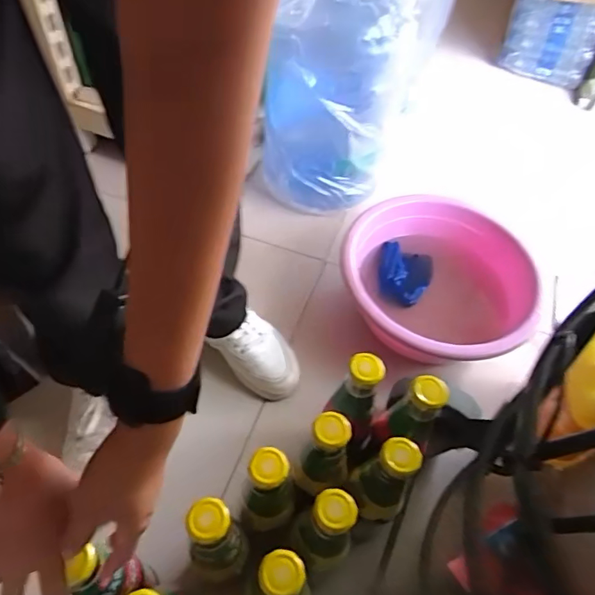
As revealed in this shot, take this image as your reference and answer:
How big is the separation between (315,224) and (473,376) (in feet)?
1.45

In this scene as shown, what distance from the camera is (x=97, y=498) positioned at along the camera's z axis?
32.4 cm

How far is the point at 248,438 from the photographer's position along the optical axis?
77.6 cm

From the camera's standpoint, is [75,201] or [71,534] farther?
[75,201]

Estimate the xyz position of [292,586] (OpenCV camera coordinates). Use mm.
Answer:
(-5, 240, 413)

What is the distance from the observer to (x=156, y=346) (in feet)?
0.87

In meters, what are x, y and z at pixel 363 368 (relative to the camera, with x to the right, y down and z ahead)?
(0.071, 0.078, 0.539)

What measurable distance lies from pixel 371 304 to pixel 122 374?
1.723 feet

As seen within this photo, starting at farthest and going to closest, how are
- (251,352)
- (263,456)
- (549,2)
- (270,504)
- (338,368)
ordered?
(549,2), (338,368), (251,352), (270,504), (263,456)

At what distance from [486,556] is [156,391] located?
508 millimetres

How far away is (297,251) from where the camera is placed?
1.08 meters

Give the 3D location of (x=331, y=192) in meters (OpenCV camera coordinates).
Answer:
(0.070, -0.214, 1.009)

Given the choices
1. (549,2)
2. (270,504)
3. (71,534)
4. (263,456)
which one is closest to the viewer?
(71,534)

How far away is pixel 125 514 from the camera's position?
32.7 cm

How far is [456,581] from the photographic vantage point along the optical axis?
0.60 metres

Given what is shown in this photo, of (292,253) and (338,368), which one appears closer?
(338,368)

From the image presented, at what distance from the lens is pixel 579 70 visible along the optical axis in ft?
4.70

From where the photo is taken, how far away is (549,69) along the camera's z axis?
149.6 centimetres

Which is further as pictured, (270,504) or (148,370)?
(270,504)

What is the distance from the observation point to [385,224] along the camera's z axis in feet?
3.08

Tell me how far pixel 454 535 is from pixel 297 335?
1.645ft

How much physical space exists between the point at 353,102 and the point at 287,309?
430mm

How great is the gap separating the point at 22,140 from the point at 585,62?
1573mm
